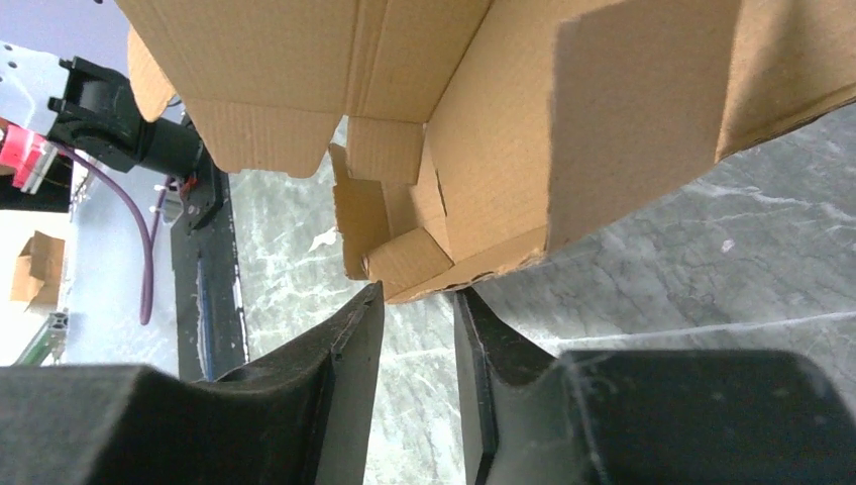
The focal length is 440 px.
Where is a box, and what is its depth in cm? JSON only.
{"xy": [36, 277], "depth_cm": 207.4}
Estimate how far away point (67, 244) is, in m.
0.876
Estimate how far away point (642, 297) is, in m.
0.201
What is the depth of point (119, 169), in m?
0.469
